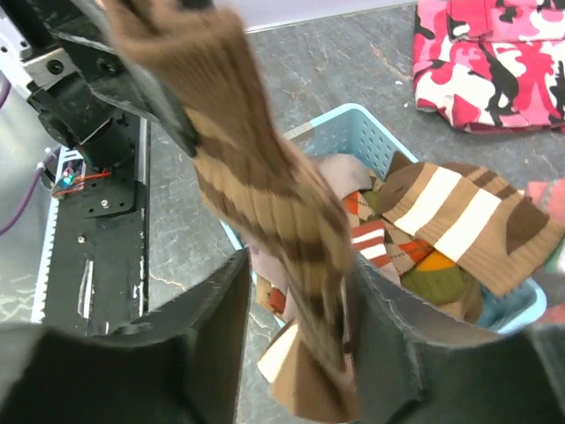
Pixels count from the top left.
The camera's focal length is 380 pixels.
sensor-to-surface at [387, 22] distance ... 64.8 cm
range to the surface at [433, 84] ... 52.1 cm
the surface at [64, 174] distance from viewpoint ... 53.3 cm
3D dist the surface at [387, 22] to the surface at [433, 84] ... 19.7 cm
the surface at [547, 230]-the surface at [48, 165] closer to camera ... The surface at [547, 230]
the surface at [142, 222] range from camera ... 49.5 cm
